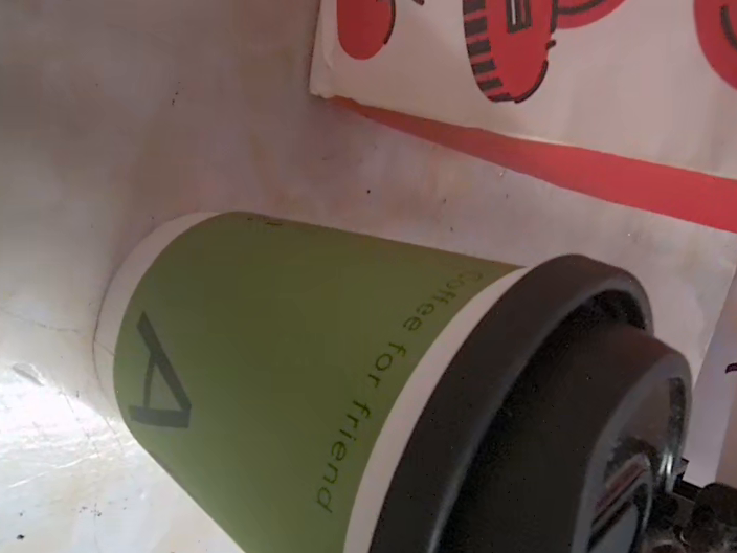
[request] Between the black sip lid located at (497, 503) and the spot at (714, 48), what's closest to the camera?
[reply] The black sip lid located at (497, 503).
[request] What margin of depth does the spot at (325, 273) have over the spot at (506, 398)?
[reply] Roughly 3.2cm.
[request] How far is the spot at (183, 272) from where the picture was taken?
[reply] Roughly 15.6cm.
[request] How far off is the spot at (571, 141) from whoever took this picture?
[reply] Roughly 15.5cm.
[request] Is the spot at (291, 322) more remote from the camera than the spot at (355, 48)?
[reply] No.
